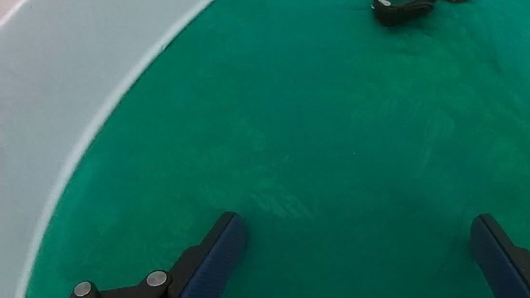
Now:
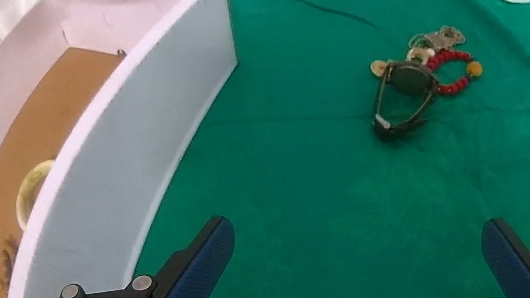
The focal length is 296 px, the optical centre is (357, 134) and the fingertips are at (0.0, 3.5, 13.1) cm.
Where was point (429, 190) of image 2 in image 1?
[441, 67]
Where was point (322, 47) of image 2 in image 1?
out of view
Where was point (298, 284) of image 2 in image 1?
[275, 150]
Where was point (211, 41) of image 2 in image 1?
out of view
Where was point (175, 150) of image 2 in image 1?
[158, 37]
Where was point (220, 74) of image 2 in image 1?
out of view
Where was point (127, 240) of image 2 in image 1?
[90, 104]
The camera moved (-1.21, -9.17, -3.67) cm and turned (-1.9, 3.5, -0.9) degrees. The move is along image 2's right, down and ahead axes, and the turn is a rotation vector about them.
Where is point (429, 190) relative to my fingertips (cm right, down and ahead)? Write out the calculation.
Same point in image 1: (441, 67)
Lens distortion: small
With the camera's turn undone = (441, 67) rotated by (1.9, -3.5, 0.9) degrees = (423, 59)
Parallax in y = 59 − 190 = -131 px
Pixels from centre = 59 − 134 = -75 px
Depth = (focal length × move down − pixels from centre × move ahead) / parallax = (296 × (-9.17) − (-75) × (-3.67)) / (-131) = (-2714.32 − 275.25) / (-131) = -2989.57 / (-131) = 22.8 cm
Right of the camera ≈ 5.7 cm
Down from the camera ≈ 4.5 cm
Offset = (right, down, depth) − fingertips = (5.7, 4.5, 22.8) − (0.0, 3.5, 13.1) = (5.7, 1.0, 9.7) cm
Between the fingers? no
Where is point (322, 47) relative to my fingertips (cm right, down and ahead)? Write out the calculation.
Same point in image 1: out of view, so can't triangulate
Estimated depth ≈ 29.8 cm
Right of the camera ≈ -3.7 cm
Down from the camera ≈ -9.1 cm
Offset = (right, down, depth) − fingertips = (-3.7, -9.1, 29.8) − (0.0, 3.5, 13.1) = (-3.7, -12.6, 16.7) cm
Between the fingers? no
